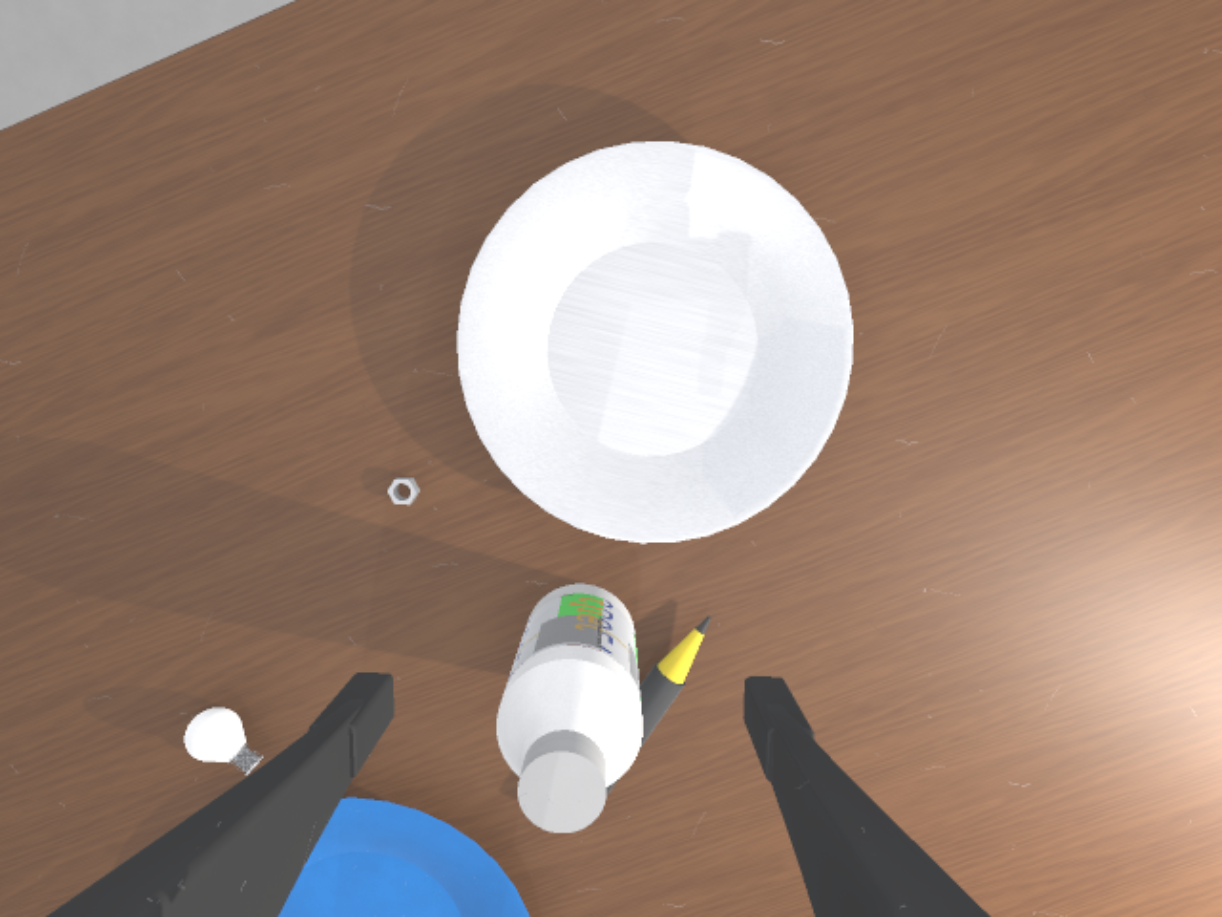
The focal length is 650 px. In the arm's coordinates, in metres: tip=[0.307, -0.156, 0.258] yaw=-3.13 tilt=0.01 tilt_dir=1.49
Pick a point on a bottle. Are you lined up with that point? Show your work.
Bottle: pixel (571, 707)
Where the gripper would land: (590, 531)
Gap right in the image ≈ -0.003 m
Gap up in the image ≈ -0.039 m
Image right, in the arm's axes = (cos(yaw), sin(yaw)) = (cos(-3.13), sin(-3.13)) = (-1.000, -0.012)
Image up, in the arm's axes = (-sin(yaw), cos(yaw)) = (0.012, -1.000)
Move = gap right * image right + gap up * image up = -0.003 * (-1.000, -0.012) + (-0.039) * (0.012, -1.000) = (0.003, 0.039) m
Target = tip + move = (0.307, -0.156) + (0.003, 0.039) = (0.310, -0.117) m
Length of the move = sqrt(0.003^2 + 0.039^2) = 0.039 m
Lined up (within 0.02 m)? 0.039 >= 0.02, so no
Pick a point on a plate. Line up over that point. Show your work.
Plate: pixel (655, 342)
Where the gripper would land: (590, 531)
Gap right in the image ≈ 0.032 m
Gap up in the image ≈ 0.097 m
Image right, in the arm's axes = (cos(yaw), sin(yaw)) = (cos(-3.13), sin(-3.13)) = (-1.000, -0.012)
Image up, in the arm's axes = (-sin(yaw), cos(yaw)) = (0.012, -1.000)
Move = gap right * image right + gap up * image up = 0.032 * (-1.000, -0.012) + 0.097 * (0.012, -1.000) = (-0.031, -0.097) m
Target = tip + move = (0.307, -0.156) + (-0.031, -0.097) = (0.276, -0.253) m
Length of the move = sqrt((-0.031)^2 + (-0.097)^2) = 0.102 m
Lined up already (within 0.02 m)? 0.102 >= 0.02, so no
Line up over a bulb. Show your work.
Bulb: pixel (220, 740)
Where the gripper would land: (590, 531)
Gap right in the image ≈ -0.188 m
Gap up in the image ≈ -0.105 m
Image right, in the arm's axes = (cos(yaw), sin(yaw)) = (cos(-3.13), sin(-3.13)) = (-1.000, -0.012)
Image up, in the arm's axes = (-sin(yaw), cos(yaw)) = (0.012, -1.000)
Move = gap right * image right + gap up * image up = -0.188 * (-1.000, -0.012) + (-0.105) * (0.012, -1.000) = (0.187, 0.107) m
Target = tip + move = (0.307, -0.156) + (0.187, 0.107) = (0.494, -0.049) m
Length of the move = sqrt(0.187^2 + 0.107^2) = 0.215 m
Lined up already (within 0.02 m)? 0.215 >= 0.02, so no
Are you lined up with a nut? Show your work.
Nut: pixel (398, 497)
Where the gripper would land: (590, 531)
Gap right in the image ≈ -0.099 m
Gap up in the image ≈ 0.018 m
Image right, in the arm's axes = (cos(yaw), sin(yaw)) = (cos(-3.13), sin(-3.13)) = (-1.000, -0.012)
Image up, in the arm's axes = (-sin(yaw), cos(yaw)) = (0.012, -1.000)
Move = gap right * image right + gap up * image up = -0.099 * (-1.000, -0.012) + 0.018 * (0.012, -1.000) = (0.099, -0.017) m
Target = tip + move = (0.307, -0.156) + (0.099, -0.017) = (0.406, -0.173) m
Length of the move = sqrt(0.099^2 + (-0.017)^2) = 0.100 m
Lined up (within 0.02 m)? 0.100 >= 0.02, so no
